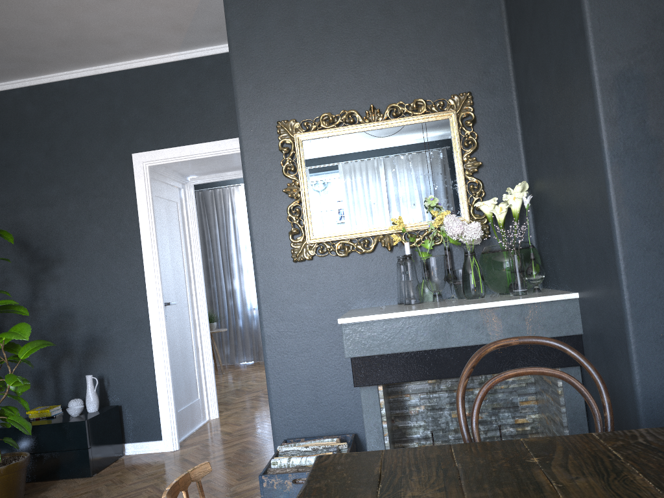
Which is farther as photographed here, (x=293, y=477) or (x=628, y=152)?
(x=293, y=477)

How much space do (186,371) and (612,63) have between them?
4.04m

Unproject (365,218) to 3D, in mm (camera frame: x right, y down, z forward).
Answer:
(177, -209, 3050)

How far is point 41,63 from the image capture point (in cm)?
431

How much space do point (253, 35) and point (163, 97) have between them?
4.99ft

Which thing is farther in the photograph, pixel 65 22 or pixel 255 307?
pixel 255 307

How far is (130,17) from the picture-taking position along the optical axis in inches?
149

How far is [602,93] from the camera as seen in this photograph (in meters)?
1.88

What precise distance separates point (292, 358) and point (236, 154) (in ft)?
7.00

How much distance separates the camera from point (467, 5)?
3.03m

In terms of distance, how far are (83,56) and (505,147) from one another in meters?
3.16

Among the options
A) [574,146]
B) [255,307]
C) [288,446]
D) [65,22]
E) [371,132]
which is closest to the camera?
[574,146]

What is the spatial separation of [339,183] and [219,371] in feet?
19.5

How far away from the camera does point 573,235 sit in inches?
91.1

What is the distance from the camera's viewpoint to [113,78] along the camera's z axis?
14.7 feet

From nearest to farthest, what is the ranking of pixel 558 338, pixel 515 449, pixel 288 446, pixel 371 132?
pixel 515 449 < pixel 558 338 < pixel 288 446 < pixel 371 132

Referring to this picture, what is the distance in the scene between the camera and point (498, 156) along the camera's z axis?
299 centimetres

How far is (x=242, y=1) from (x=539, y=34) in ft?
5.34

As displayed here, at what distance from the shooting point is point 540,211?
2797 millimetres

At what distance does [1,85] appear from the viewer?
458cm

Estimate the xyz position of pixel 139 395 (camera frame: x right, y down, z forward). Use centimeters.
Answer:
(-148, 105, 440)

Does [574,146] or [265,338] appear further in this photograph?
[265,338]

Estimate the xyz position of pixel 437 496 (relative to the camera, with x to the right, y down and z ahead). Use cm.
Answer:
(19, 44, 106)
